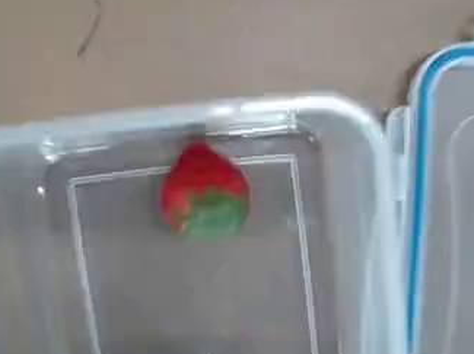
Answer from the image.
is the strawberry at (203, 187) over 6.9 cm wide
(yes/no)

No

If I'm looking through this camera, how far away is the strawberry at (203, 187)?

~18.9 cm

